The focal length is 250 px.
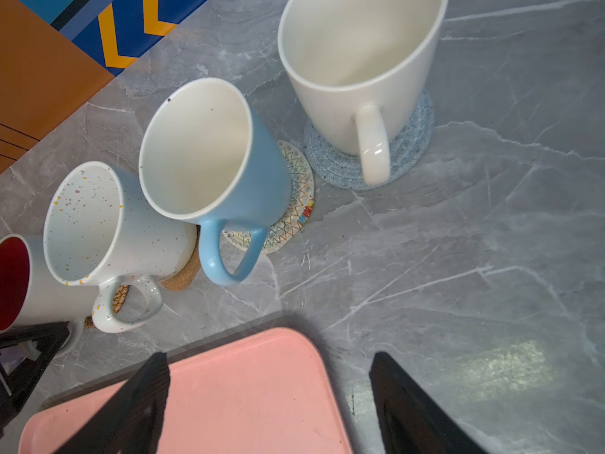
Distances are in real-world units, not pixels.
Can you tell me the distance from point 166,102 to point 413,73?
0.474 feet

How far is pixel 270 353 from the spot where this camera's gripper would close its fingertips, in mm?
134

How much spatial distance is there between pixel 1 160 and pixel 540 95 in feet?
2.54

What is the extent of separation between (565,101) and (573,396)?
0.582 ft

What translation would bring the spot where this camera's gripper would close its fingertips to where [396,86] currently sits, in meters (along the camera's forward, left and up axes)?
(0.032, -0.056, 0.112)

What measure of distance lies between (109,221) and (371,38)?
0.878 feet

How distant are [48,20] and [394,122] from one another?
0.45 metres

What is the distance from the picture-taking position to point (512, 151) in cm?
20.0

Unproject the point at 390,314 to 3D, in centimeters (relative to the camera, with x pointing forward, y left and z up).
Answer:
(20.3, -6.4, -6.1)

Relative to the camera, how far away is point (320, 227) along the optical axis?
0.23m

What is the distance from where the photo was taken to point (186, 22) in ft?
1.09

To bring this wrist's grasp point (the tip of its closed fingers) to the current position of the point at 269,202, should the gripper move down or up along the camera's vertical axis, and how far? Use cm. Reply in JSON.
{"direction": "up", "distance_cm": 6.4}

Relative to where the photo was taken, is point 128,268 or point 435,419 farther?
point 128,268

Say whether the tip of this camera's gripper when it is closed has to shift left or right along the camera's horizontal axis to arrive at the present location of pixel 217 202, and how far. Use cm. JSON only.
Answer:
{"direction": "left", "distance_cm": 3.4}

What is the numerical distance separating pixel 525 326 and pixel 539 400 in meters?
0.04

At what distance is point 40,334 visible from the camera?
216mm

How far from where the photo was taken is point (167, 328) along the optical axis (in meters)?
0.25

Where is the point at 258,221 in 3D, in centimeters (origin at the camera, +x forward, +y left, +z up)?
(18.5, 3.4, 0.4)

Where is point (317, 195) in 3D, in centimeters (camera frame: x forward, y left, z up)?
(23.5, -1.1, 2.8)

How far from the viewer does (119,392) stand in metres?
0.07

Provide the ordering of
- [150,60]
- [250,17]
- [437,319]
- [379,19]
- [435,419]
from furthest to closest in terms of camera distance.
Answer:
[150,60]
[250,17]
[437,319]
[379,19]
[435,419]

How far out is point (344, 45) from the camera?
0.590 ft

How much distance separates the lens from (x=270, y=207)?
186 millimetres

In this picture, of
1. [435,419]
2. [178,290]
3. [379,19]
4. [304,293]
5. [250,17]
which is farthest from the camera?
[250,17]

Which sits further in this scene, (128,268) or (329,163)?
(329,163)

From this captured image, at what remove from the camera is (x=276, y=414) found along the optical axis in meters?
0.21

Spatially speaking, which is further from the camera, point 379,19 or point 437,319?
point 437,319
